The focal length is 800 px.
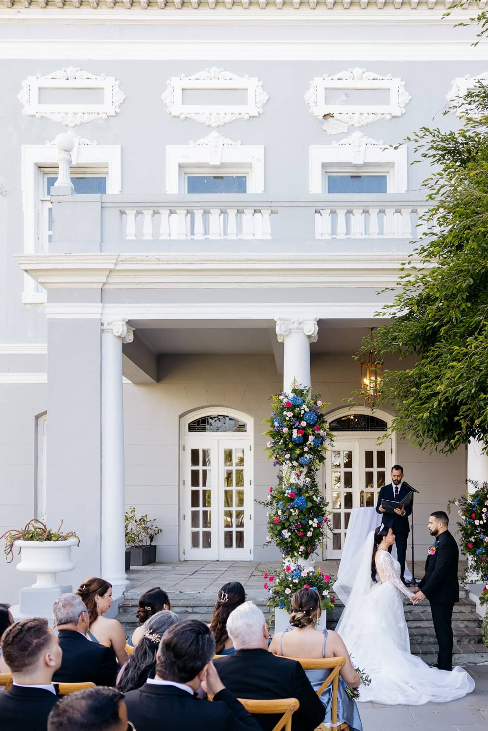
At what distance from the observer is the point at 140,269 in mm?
10709

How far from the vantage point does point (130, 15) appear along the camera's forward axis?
1441cm

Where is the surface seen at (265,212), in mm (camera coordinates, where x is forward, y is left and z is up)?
(10893, -298, 2081)

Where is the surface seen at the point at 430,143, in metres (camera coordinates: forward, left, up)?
(9.34, -2.18, 2.61)

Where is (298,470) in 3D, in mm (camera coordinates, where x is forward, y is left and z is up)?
(9644, -661, -1264)

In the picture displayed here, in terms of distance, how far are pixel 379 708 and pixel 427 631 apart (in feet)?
8.04

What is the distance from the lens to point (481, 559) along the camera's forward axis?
9.53 meters

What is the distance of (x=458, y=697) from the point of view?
7.58 metres

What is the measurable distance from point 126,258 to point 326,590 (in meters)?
4.93

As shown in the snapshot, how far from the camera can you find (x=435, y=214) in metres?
8.50

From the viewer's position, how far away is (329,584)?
938 centimetres

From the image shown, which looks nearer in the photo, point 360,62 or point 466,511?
point 466,511

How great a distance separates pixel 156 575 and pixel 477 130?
8.45 m

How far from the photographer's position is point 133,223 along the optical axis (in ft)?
35.6

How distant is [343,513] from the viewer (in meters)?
15.0

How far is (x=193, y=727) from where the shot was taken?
314 centimetres

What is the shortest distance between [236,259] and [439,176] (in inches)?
115

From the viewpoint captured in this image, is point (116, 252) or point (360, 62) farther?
point (360, 62)

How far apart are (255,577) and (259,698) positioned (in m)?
8.48

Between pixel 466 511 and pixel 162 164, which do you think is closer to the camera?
pixel 466 511

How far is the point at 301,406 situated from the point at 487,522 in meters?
2.66

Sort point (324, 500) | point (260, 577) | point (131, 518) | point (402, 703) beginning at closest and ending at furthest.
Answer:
1. point (402, 703)
2. point (324, 500)
3. point (260, 577)
4. point (131, 518)

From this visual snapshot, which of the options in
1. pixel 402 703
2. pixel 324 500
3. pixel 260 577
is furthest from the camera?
pixel 260 577
